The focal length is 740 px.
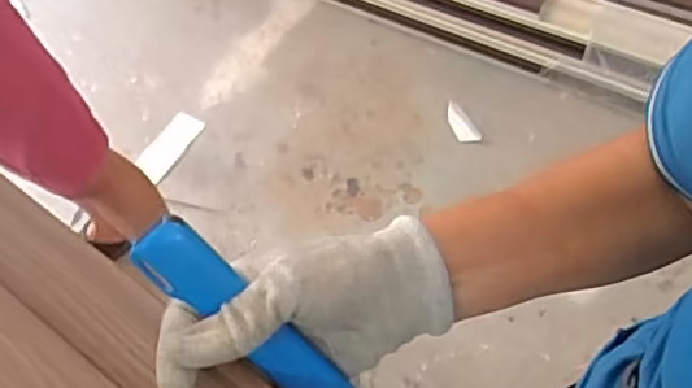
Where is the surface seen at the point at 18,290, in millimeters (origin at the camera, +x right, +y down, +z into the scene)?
(-169, 50, 391)

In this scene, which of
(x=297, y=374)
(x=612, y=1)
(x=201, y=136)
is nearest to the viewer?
(x=297, y=374)

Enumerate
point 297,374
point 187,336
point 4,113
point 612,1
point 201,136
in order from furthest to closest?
point 201,136
point 612,1
point 4,113
point 297,374
point 187,336

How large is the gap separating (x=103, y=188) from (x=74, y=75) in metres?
0.94

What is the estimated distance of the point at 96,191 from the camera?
3.932 ft

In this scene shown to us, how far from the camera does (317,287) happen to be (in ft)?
1.12

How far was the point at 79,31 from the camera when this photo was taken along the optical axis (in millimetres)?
2023

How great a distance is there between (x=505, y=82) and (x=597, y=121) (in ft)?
0.76

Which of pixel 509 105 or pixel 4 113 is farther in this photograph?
pixel 509 105

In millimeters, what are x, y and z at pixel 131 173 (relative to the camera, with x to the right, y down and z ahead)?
(-354, -34, 1247)

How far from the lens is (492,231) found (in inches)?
15.35

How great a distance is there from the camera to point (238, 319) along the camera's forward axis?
0.33 m

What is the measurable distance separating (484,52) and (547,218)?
1426 mm

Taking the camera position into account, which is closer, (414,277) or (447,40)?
(414,277)

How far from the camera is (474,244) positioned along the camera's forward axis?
387mm

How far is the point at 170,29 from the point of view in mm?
2034

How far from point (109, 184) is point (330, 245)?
93.6 centimetres

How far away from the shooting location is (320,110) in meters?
1.79

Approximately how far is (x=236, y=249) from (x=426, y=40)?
0.69m

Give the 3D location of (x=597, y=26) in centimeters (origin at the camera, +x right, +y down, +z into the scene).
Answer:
(54.6, -36.3, 159.3)

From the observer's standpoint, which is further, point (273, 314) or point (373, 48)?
point (373, 48)

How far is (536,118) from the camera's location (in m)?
1.71

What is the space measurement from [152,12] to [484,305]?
1.82 metres
